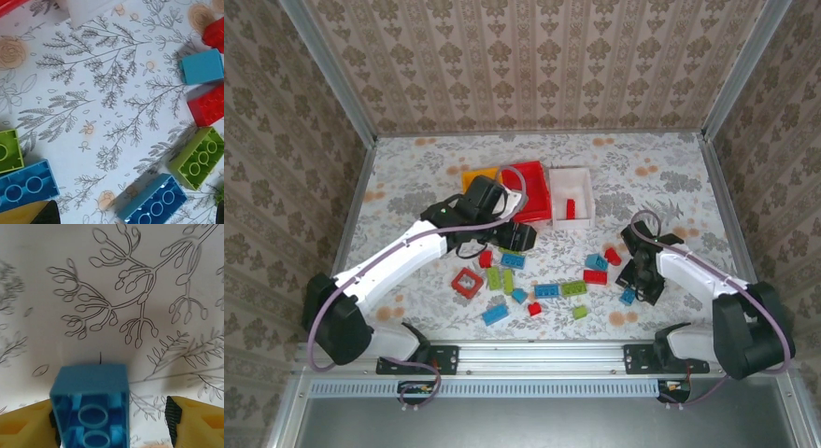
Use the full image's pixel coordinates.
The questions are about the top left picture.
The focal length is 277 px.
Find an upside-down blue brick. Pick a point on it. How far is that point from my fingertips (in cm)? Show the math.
Where the fingertips would meet: at (138, 213), depth ≈ 9.4 cm
Upside-down blue brick: at (152, 208), depth ≈ 26.6 cm
Ahead = object depth - fingertip depth = 26.6 - 9.4 = 17.2 cm
Right of the fingertips ≈ 1.7 cm
Down from the fingertips ≈ 5.8 cm
Distance = sqrt(ahead^2 + right^2 + down^2) = sqrt(17.2^2 + 1.7^2 + 5.8^2) = 18.2 cm
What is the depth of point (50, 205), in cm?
8.5
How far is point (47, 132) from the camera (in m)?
0.247
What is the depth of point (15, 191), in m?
0.214
